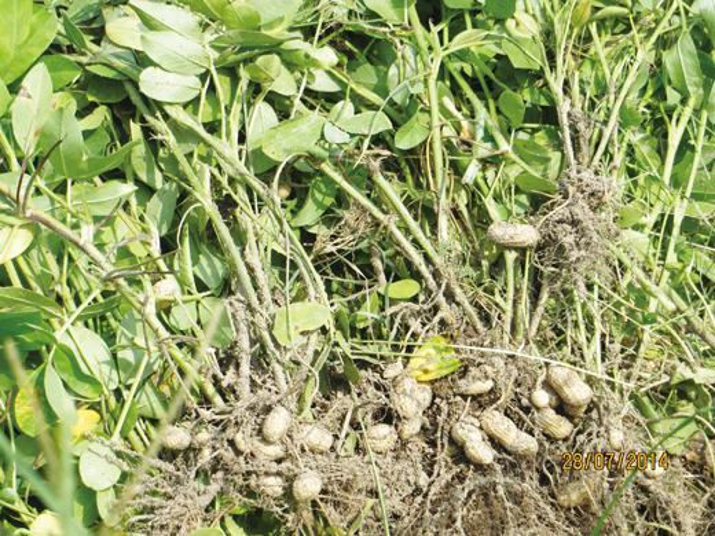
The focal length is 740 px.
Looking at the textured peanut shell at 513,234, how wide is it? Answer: 1.2 centimeters
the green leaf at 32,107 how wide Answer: 1.8 centimeters
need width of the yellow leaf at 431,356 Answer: 1.9 centimeters
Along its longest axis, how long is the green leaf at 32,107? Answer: 4.3 centimeters
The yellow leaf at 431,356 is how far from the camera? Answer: 37.9 centimeters
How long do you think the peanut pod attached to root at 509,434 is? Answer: 3.3 centimeters
